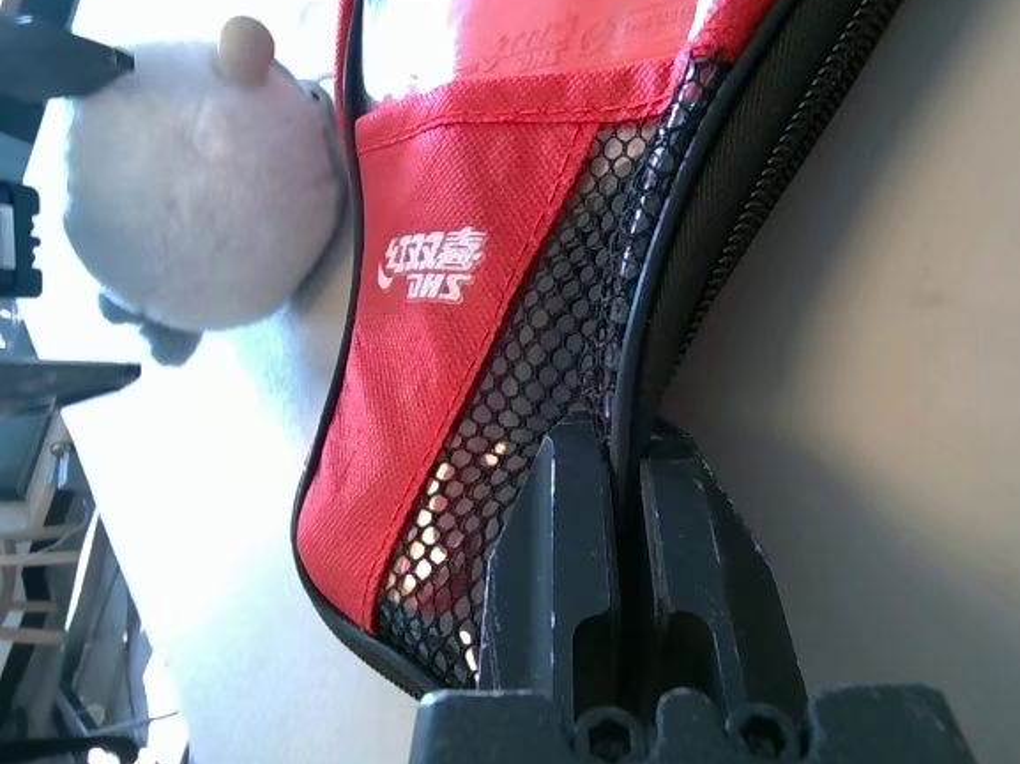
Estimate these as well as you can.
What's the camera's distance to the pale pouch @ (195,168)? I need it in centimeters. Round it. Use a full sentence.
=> The pale pouch @ (195,168) lies at roughly 19 centimeters from the camera.
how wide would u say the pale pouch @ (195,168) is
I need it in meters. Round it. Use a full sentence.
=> The physical width of the pale pouch @ (195,168) comes out to 0.08 meters.
